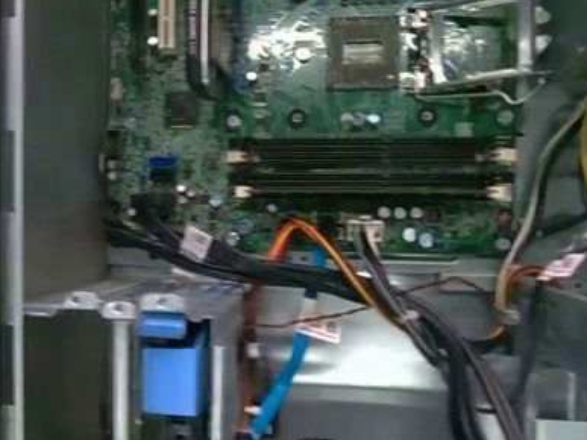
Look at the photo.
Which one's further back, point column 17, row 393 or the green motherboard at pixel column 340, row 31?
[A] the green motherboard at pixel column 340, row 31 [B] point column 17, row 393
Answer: [A] the green motherboard at pixel column 340, row 31
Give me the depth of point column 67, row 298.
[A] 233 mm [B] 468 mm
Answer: [A] 233 mm
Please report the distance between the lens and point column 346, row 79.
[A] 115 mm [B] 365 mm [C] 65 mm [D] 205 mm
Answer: [B] 365 mm
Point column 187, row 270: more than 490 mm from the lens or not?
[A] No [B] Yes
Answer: [A] No
